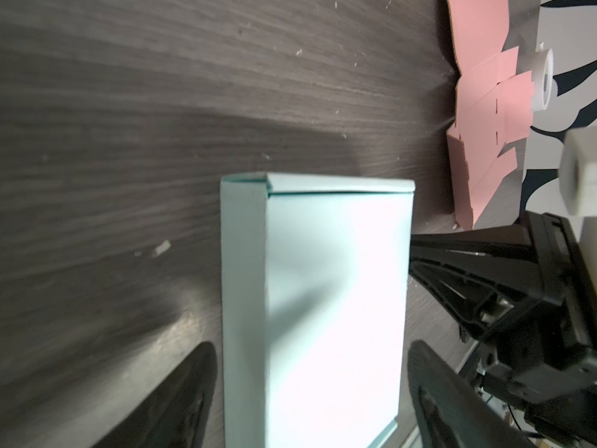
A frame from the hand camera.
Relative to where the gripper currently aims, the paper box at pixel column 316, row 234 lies four millimetres to the right and thirty-five millimetres up.
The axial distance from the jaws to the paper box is twenty-six millimetres.
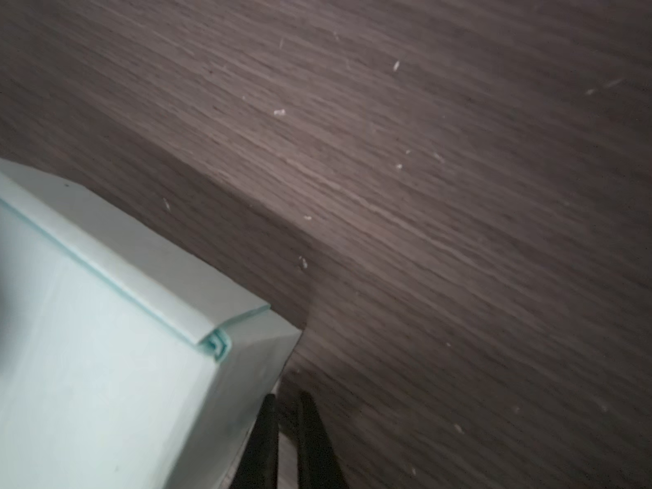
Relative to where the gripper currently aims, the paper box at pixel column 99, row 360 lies forty-five millimetres to the left and thirty-four millimetres up.
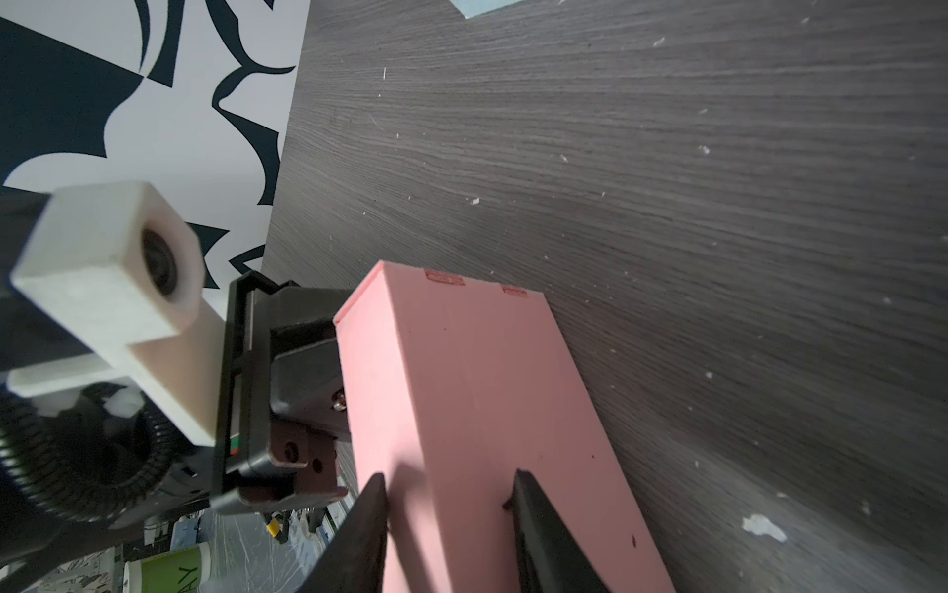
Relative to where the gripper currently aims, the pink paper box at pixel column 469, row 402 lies six millimetres to the right and fifteen millimetres up.
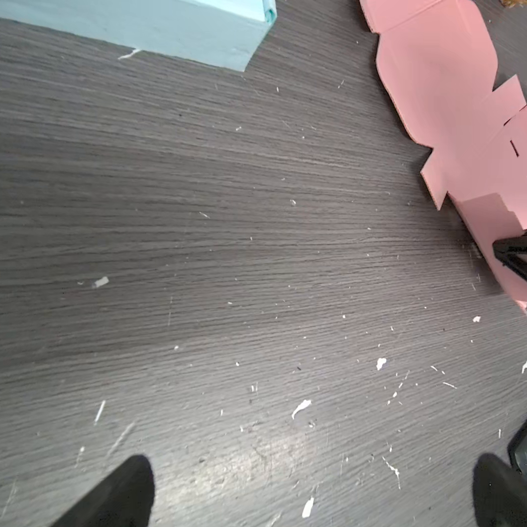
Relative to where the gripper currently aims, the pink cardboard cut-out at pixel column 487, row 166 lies one hundred ninety-seven millimetres to the right and thirty-two millimetres up.
